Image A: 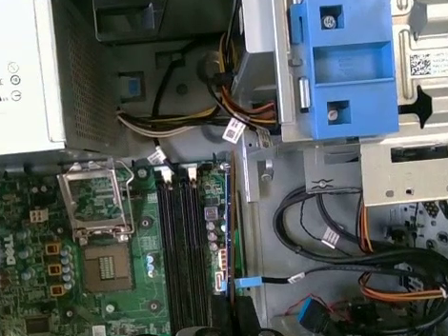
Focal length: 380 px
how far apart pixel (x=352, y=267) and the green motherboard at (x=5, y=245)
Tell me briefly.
29.7 cm or so.
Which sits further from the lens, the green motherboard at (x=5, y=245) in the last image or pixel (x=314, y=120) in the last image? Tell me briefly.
Looks like the green motherboard at (x=5, y=245) in the last image.
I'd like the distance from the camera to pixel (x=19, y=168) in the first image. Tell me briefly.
Approximately 32.1 cm.
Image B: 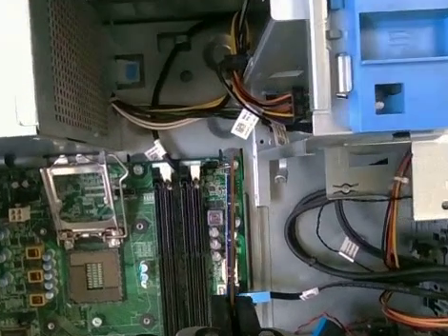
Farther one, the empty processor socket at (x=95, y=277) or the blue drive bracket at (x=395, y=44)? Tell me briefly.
The empty processor socket.
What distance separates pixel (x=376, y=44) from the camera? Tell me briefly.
14.1 cm from the camera.
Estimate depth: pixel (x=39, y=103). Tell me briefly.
Its depth is about 14.4 cm.
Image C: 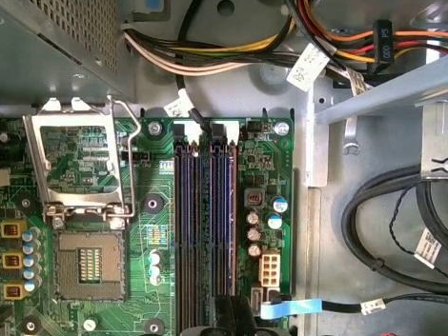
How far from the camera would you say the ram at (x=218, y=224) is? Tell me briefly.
Estimated at 21.0 cm.
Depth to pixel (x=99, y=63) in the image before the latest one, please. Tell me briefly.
24.4 cm.
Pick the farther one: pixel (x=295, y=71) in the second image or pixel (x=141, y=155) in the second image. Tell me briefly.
Pixel (x=141, y=155) in the second image is deeper.
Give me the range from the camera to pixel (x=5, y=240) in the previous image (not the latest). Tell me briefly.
The camera is 27.7 cm from pixel (x=5, y=240) in the previous image (not the latest).
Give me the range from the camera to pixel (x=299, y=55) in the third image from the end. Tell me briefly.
Pixel (x=299, y=55) in the third image from the end sits about 18.4 cm away.
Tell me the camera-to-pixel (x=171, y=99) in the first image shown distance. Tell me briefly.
About 33.3 cm.
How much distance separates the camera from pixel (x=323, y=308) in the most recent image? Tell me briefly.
Its depth is about 21.2 cm.
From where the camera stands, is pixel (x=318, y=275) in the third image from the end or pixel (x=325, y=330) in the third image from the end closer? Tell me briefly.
Should be pixel (x=325, y=330) in the third image from the end.
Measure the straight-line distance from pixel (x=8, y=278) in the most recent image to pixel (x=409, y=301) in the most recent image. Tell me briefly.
That's roughly 24.4 cm.
